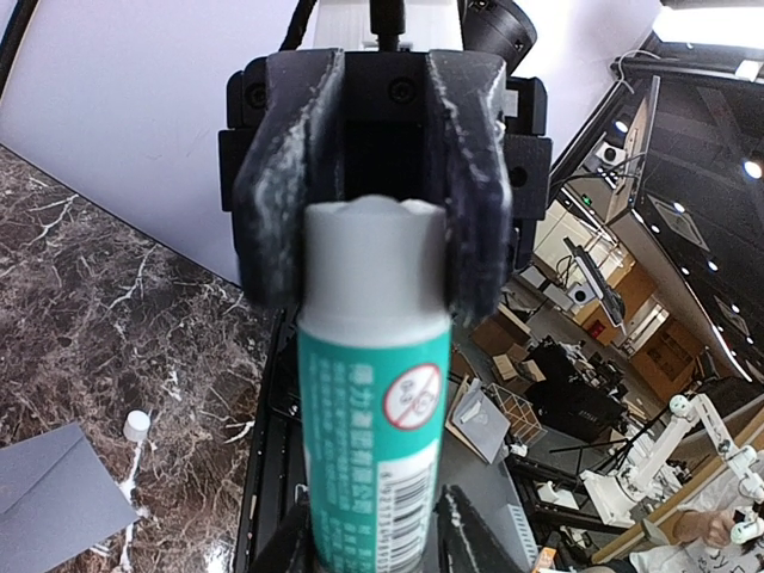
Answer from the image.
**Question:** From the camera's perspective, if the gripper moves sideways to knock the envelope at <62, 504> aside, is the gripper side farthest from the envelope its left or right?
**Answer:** right

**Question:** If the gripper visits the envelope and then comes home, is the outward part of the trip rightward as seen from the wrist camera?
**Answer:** no

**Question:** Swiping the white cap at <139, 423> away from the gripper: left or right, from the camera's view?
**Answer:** left

